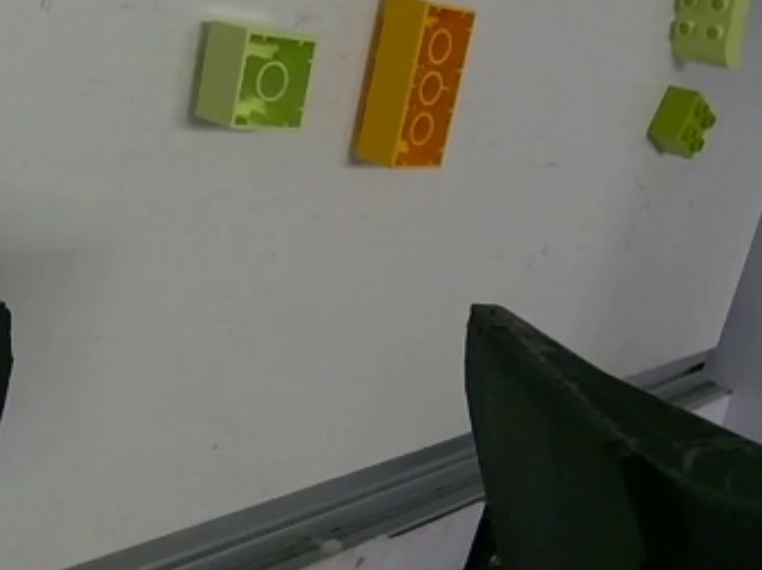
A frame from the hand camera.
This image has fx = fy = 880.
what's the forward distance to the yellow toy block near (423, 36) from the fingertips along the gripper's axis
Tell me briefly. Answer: Roughly 183 mm ahead of the tips.
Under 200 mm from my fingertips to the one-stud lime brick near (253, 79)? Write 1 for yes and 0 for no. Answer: 1
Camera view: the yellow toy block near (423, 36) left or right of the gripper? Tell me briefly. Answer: Confirmed: right.
